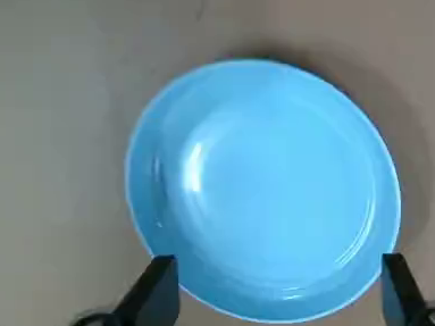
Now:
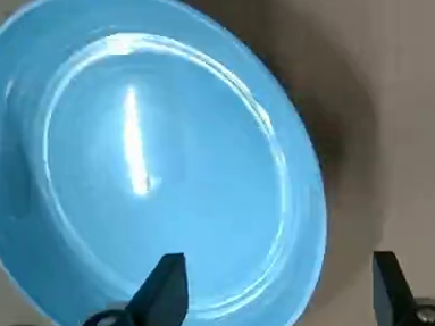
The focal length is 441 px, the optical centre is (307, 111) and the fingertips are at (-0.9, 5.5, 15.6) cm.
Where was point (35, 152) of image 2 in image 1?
[173, 173]
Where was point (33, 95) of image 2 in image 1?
[178, 134]
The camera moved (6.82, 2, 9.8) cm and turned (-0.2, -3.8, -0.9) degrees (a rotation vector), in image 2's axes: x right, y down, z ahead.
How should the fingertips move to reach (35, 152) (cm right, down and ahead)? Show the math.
Match in image 1: (173, 173)
Lens distortion: small
With the camera's turn undone = (173, 173) rotated by (0.2, 3.8, 0.9) degrees = (203, 169)
Shift in x = 203 - 35 = 168 px
Pixels from centre = 203 - 307 = -104 px
Depth = (focal length * move right - pixels from centre * move ahead) / shift = (441 * 6.82 - (-104) * 9.8) / 168 = (3007.62 - (-1019.2)) / 168 = 4026.82 / 168 = 24.0 cm
Right of the camera = (x - centre x) * depth / focal length = (35 - 307) * 24.0 / 441 = -14.8 cm
Down from the camera = (y - centre y) * depth / focal length = (152 - 111) * 24.0 / 441 = 2.2 cm
Offset = (right, down, depth) - fingertips = (-14.8, 2.2, 24.0) - (-0.9, 5.5, 15.6) = (-13.9, -3.3, 8.4) cm
Would closing now pinch that exact spot? no
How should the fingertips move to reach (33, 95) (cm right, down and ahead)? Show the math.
Match in image 1: (178, 134)
Lens distortion: small
With the camera's turn undone = (178, 134) rotated by (0.2, 3.8, 0.9) degrees = (209, 130)
Shift in x = 209 - 33 = 176 px
Pixels from centre = 209 - 307 = -98 px
Depth = (focal length * move right - pixels from centre * move ahead) / shift = (441 * 6.82 - (-98) * 9.8) / 176 = (3007.62 - (-960.4)) / 176 = 3968.02 / 176 = 22.5 cm
Right of the camera: about -14.1 cm
Down from the camera: about -0.8 cm
Offset = (right, down, depth) - fingertips = (-14.1, -0.8, 22.5) - (-0.9, 5.5, 15.6) = (-13.2, -6.3, 6.9) cm
Would closing now pinch that exact spot? no
